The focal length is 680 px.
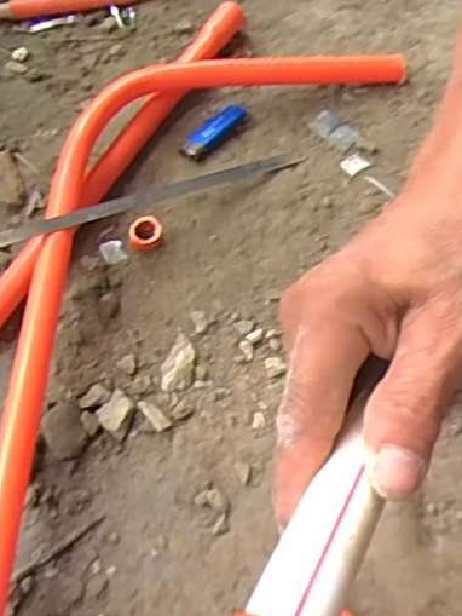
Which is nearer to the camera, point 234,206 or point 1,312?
point 1,312

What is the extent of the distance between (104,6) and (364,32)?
0.287 meters

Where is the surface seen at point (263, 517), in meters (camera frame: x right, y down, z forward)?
(0.023, 0.150, 0.502)

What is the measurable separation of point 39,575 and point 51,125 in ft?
1.331

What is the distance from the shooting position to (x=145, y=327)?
57.1 cm

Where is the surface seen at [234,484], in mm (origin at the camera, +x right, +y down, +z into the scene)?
(2, 130, 511)

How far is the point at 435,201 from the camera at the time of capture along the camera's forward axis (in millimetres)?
270

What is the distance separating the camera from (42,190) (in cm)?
61.4

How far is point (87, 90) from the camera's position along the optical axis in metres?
0.675

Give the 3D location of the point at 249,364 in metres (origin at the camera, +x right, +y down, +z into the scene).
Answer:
(0.015, 0.047, 0.571)

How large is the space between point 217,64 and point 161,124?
0.078m

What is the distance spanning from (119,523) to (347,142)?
0.414 m

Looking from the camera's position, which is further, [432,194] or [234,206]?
[234,206]

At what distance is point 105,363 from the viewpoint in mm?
555

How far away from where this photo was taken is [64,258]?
1.758 feet

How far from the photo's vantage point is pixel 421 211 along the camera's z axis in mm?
268

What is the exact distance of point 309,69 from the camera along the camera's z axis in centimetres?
65.8

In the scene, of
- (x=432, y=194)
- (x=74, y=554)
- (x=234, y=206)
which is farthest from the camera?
(x=234, y=206)

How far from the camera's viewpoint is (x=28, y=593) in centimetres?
47.3

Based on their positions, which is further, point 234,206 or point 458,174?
point 234,206

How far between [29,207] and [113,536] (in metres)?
0.295

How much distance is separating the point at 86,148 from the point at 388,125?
30.7cm

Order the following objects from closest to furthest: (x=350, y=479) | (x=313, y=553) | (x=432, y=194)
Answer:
(x=313, y=553)
(x=350, y=479)
(x=432, y=194)
